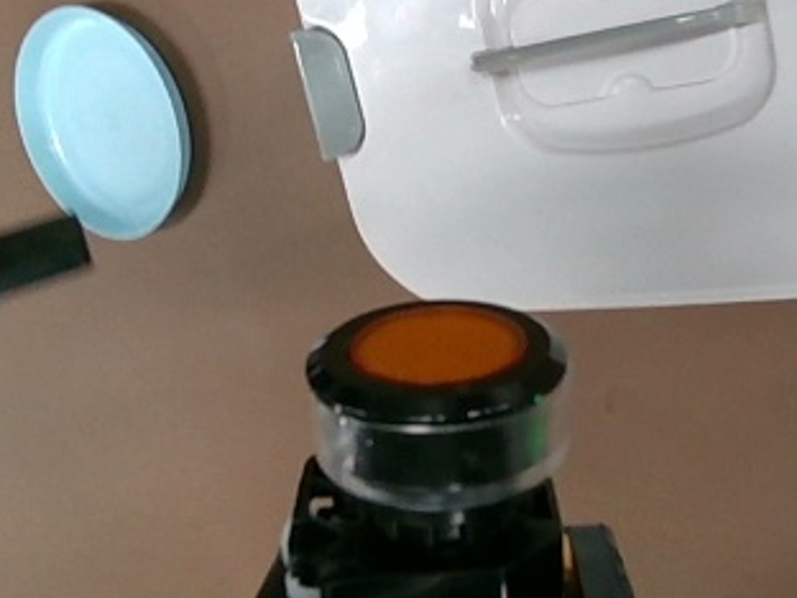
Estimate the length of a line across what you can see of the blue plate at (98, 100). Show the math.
Physical size ≈ 18.7 cm
Edge pixels: (48, 13), (155, 225)
Size in the image = sqrt((155 - 48)^2 + (225 - 13)^2) = 237 px
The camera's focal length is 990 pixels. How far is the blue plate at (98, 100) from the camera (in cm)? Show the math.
Depth = focal length * physical size / size in the image = 990 * 18.7 / 237 = 78.1 cm
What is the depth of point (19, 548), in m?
1.066
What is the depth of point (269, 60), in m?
0.702
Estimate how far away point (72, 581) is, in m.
1.031
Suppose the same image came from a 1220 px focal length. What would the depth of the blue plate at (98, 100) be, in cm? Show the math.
Depth = focal length * physical size / size in the image = 1220 * 18.7 / 237 = 96.3 cm
